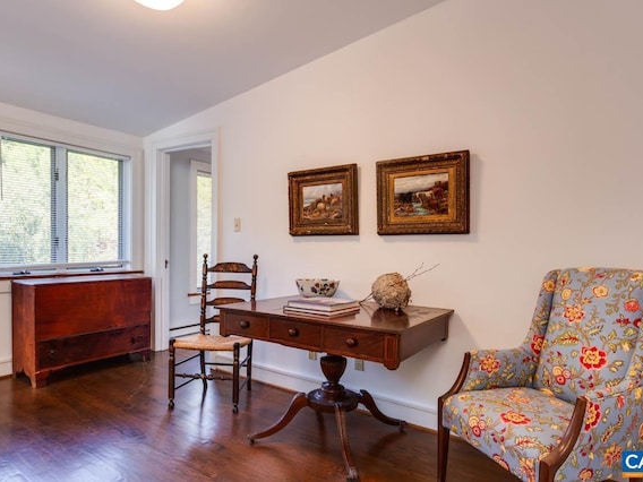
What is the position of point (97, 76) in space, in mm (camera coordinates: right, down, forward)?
(-1562, -1151, 2826)

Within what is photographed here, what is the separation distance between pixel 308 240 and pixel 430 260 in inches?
35.6

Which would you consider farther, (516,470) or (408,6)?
(408,6)

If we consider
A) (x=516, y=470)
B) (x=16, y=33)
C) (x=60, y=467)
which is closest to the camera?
(x=516, y=470)

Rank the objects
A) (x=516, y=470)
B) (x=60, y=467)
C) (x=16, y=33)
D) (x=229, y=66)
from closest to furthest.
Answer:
(x=516, y=470) → (x=60, y=467) → (x=16, y=33) → (x=229, y=66)

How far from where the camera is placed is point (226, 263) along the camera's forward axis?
3118 millimetres

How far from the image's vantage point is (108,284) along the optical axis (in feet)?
11.0

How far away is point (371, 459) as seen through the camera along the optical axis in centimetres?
201

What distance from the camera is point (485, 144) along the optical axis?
2.20 m

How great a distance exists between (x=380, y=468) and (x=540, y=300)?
111cm

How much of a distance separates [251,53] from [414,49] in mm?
1063

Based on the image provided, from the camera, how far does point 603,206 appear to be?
74.6 inches

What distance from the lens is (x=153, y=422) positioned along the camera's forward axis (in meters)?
2.39

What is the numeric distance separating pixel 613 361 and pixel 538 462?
0.61m

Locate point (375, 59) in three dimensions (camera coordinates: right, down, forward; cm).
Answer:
(34, -116, 257)

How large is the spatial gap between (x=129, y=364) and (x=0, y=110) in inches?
89.1

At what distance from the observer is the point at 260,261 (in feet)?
10.3

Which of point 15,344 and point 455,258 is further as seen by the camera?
point 15,344

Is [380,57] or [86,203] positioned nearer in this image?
[380,57]

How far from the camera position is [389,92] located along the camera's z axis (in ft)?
8.26

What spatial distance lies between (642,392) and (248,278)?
8.30ft

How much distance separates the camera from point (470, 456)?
6.73 ft

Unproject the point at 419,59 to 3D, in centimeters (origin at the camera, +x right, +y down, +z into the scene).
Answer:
(59, -109, 241)
